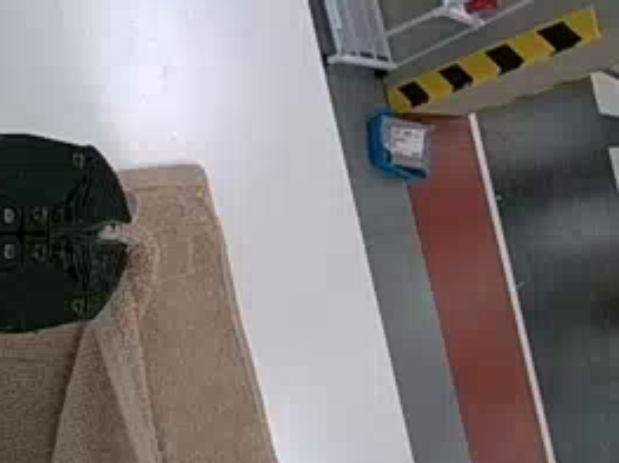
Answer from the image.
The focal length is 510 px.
Prompt: distance from camera to the point at [528, 320]?
1. 9.00 meters
2. 1.71 meters
3. 5.17 meters
4. 2.97 meters
Response: 4

Prompt: Which of the point at [471, 428] and the towel located at [187, 271] is at the greater distance from the camera?
1. the towel located at [187, 271]
2. the point at [471, 428]
Response: 2

Prompt: Quick one: depth of the point at [556, 323]?
1. 5.93 meters
2. 3.36 meters
Response: 2

Prompt: Need depth of the point at [377, 264] from the camera.
1. 3.17 meters
2. 1.90 meters
3. 5.31 meters
4. 1.13 meters
Response: 2

